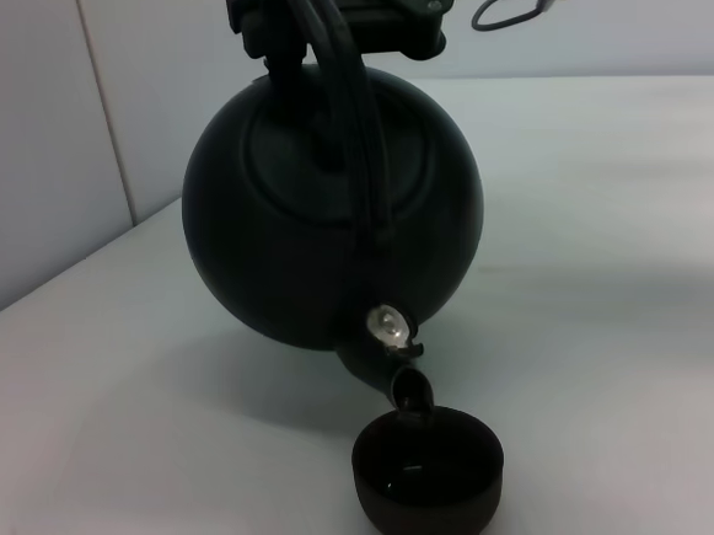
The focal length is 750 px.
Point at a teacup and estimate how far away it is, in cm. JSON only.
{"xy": [427, 472], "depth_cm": 28.1}
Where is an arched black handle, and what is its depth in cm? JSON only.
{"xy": [333, 62], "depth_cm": 23.2}
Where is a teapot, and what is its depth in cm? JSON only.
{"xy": [328, 221], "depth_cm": 26.5}
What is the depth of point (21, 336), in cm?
42.9
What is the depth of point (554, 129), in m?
0.625
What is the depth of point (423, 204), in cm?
26.9
